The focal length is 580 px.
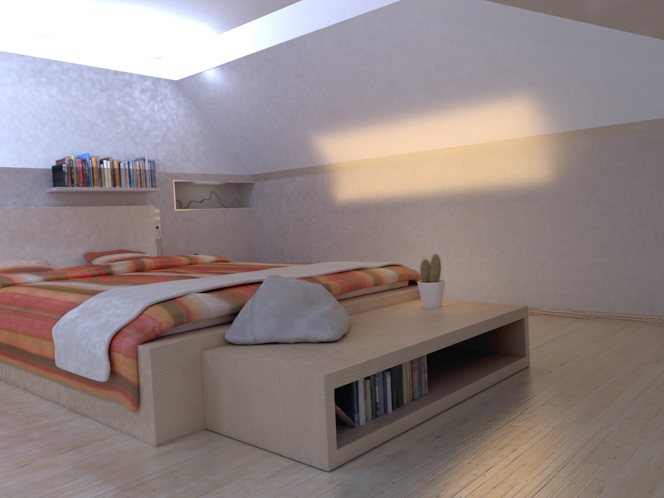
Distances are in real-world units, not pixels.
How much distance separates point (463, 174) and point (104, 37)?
3.17 metres

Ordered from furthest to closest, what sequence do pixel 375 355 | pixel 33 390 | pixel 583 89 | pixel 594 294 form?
pixel 594 294 > pixel 583 89 > pixel 33 390 > pixel 375 355

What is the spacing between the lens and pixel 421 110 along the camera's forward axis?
4442mm

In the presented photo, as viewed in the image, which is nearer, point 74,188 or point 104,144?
point 74,188

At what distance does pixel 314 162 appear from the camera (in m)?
5.56

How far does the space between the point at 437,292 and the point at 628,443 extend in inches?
47.3

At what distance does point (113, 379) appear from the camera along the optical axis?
7.09ft

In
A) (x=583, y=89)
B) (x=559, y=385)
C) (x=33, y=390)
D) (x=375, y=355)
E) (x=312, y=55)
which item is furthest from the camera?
(x=312, y=55)

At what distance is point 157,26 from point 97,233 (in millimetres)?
1778

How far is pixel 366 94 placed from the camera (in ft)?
15.1

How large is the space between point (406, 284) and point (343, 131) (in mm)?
2051

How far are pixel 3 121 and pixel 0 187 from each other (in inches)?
20.1

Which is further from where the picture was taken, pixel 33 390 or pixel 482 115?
pixel 482 115

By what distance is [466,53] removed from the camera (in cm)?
388

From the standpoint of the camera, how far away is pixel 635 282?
3.81 m

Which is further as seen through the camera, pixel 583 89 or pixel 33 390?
pixel 583 89

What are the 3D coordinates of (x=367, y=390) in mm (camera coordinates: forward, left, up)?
(2054, -129, -506)

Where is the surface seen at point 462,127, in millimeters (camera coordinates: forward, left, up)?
(4376, -994, 925)

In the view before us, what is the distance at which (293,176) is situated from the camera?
589cm

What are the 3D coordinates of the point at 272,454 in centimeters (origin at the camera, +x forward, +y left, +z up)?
(194, 20, -69)

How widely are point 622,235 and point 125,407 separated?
3.27 meters

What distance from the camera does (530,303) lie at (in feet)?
14.1

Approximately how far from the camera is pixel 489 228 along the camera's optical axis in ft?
14.7
